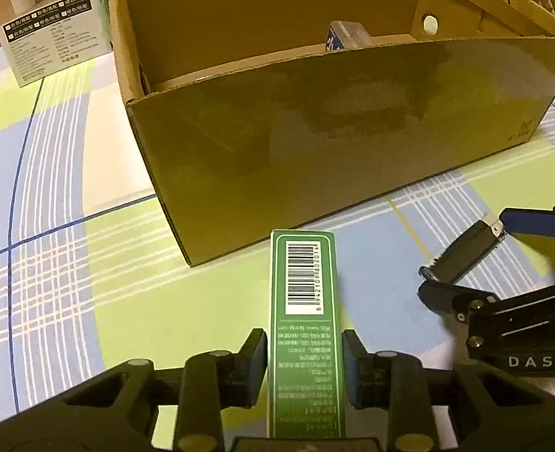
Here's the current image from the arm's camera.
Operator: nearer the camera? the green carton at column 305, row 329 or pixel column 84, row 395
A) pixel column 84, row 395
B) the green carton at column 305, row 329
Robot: A)
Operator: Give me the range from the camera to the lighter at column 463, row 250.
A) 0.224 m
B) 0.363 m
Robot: A)
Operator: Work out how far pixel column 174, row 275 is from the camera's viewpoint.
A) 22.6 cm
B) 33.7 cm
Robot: A)
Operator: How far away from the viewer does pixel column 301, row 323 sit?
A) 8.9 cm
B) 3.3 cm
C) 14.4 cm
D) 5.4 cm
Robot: C)
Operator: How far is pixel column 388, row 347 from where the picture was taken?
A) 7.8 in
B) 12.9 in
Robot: A)
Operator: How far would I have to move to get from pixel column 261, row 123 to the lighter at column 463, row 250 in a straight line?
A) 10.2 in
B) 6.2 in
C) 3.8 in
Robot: B)
